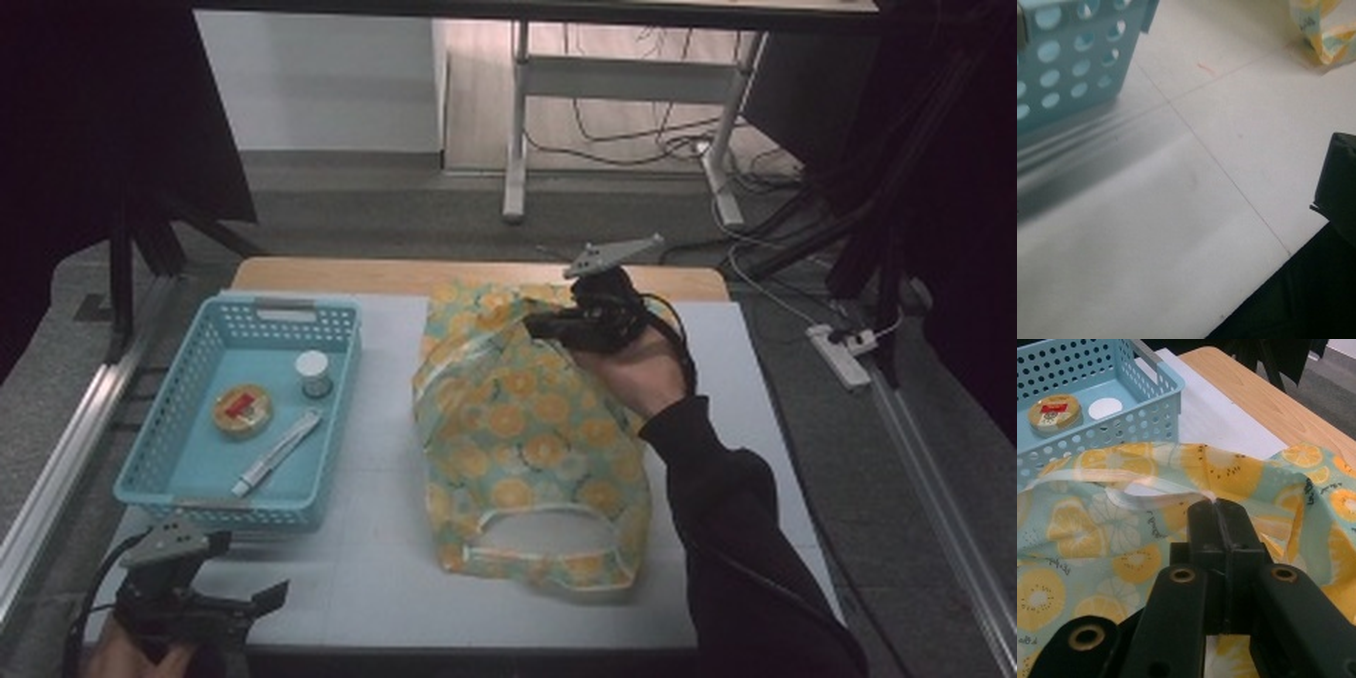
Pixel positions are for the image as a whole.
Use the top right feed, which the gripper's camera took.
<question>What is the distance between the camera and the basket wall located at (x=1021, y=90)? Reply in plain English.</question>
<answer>11.5 centimetres or so.</answer>
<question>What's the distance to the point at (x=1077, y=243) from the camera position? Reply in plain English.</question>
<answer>Looks like 13.2 centimetres.</answer>
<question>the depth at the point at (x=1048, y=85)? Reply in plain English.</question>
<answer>It's roughly 12.4 centimetres from the lens.</answer>
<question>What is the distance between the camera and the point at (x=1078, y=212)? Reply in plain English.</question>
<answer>Close to 13.8 centimetres.</answer>
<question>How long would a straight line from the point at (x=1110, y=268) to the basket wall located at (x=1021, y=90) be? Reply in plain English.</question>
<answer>They're about 8.4 centimetres apart.</answer>
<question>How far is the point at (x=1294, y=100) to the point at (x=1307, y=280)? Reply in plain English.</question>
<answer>Best guess: 12.0 centimetres.</answer>
